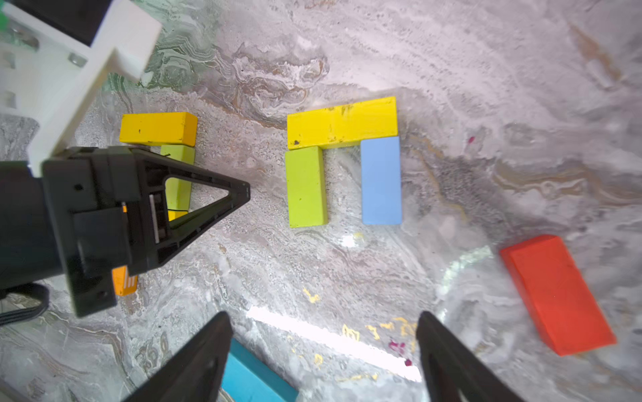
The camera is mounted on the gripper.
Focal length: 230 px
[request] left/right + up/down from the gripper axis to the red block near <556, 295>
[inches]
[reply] Shift 5.6 in right and 0.9 in down.
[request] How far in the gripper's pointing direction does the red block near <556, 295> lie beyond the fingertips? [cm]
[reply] I'd say 3.5 cm.
